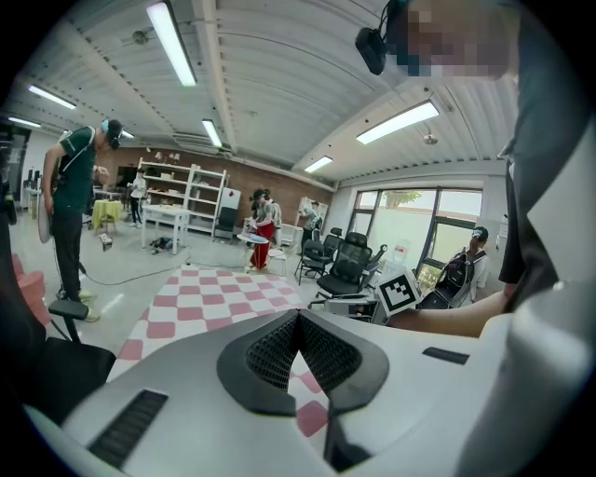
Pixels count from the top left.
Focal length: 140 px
The surface at (374, 260) sits 278 cm from the camera.
The z-distance from the camera to the surface at (283, 173) is 458 cm.
Relative to the camera, the surface at (264, 272) sits at a depth of 265 cm.
The distance from the camera to the surface at (224, 164) is 406 cm.
